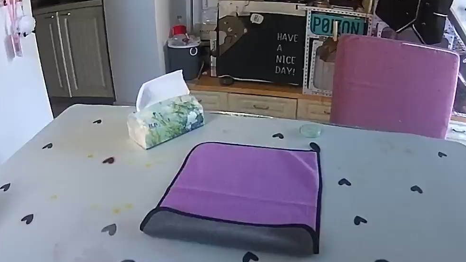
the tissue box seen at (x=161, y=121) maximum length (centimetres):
19.3
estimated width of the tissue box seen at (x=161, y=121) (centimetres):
9.5
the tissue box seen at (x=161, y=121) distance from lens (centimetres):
80.6
